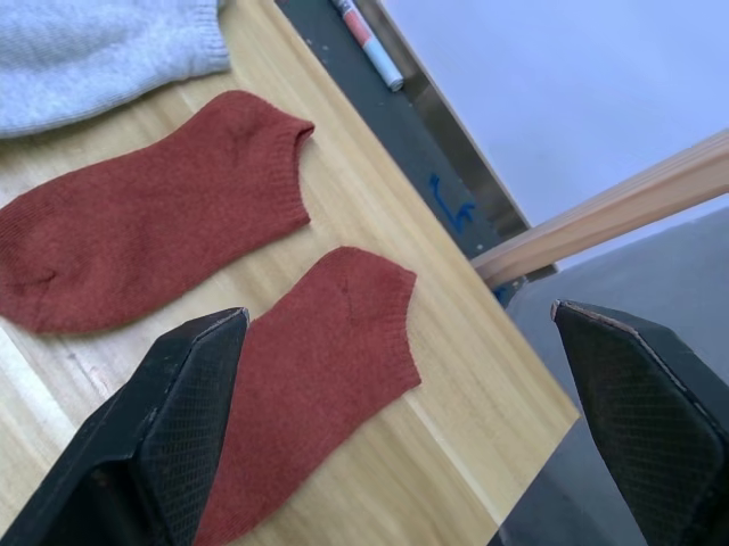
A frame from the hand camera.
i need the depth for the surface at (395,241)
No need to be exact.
About 28 cm.
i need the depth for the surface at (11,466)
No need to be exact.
About 18 cm.
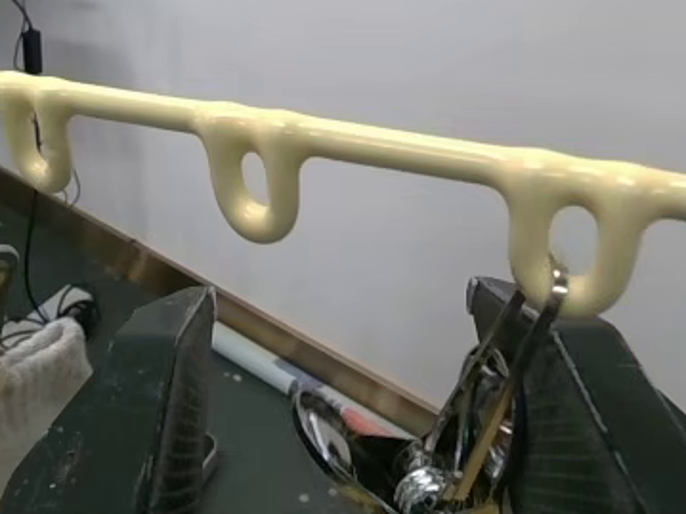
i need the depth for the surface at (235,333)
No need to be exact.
About 124 cm.
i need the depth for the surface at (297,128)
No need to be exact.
About 8 cm.
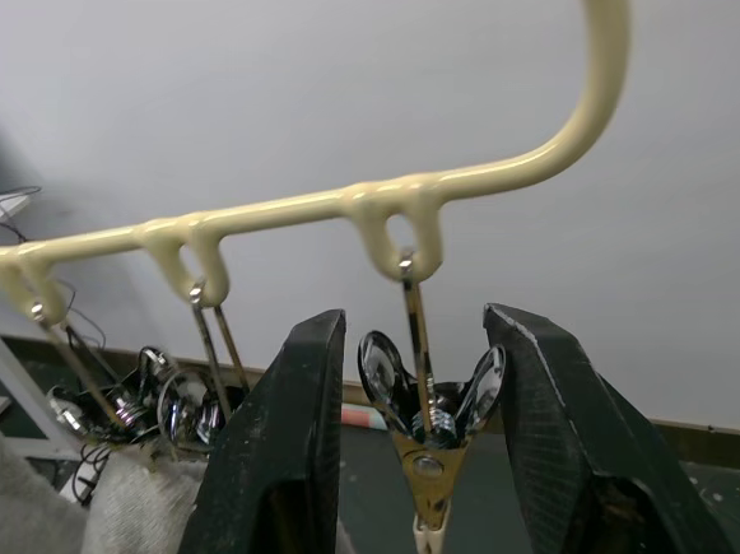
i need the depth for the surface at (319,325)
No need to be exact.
About 9 cm.
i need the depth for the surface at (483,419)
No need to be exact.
About 9 cm.
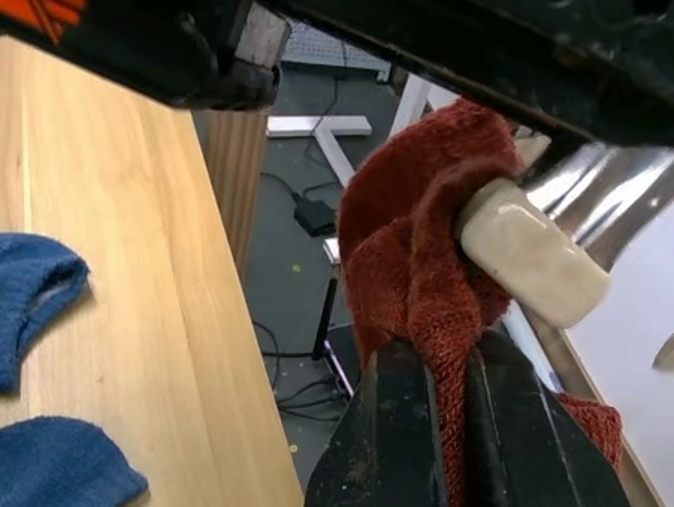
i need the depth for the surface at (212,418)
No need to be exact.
About 27 cm.
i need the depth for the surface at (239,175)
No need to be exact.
About 52 cm.
